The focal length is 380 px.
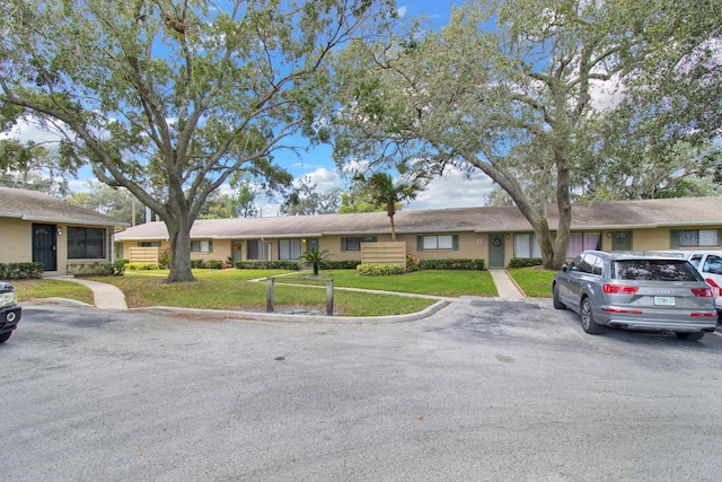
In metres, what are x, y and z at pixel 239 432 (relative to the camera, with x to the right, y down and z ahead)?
(-1.11, 1.75, 3.45)

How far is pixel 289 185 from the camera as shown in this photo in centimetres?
1780

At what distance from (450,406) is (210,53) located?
503 inches

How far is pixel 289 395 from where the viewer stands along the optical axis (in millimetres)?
4297

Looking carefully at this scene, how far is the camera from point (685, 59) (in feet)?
28.7

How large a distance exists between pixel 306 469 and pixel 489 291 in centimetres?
1133

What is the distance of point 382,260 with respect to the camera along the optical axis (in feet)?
66.8

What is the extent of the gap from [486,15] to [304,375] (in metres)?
15.9

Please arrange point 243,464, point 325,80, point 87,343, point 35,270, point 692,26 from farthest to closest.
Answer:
point 35,270 → point 325,80 → point 692,26 → point 87,343 → point 243,464

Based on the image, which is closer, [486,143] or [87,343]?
[87,343]

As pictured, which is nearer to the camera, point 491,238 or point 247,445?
point 247,445

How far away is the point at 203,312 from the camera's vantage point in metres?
9.32

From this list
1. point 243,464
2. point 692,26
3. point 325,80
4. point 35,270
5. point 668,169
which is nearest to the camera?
point 243,464

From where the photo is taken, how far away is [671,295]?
6547mm

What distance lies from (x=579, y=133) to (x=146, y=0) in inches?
602

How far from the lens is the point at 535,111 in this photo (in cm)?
1641

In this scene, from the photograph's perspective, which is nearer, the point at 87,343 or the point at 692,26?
the point at 87,343

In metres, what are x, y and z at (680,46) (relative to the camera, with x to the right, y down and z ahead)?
(7.21, -4.37, 8.51)

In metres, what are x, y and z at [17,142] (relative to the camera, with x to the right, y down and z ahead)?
(-13.37, -3.82, 14.70)

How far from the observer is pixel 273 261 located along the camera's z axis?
82.4 ft

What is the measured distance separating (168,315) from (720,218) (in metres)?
25.1

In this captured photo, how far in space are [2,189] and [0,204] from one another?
398 cm

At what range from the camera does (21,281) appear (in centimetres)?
1418
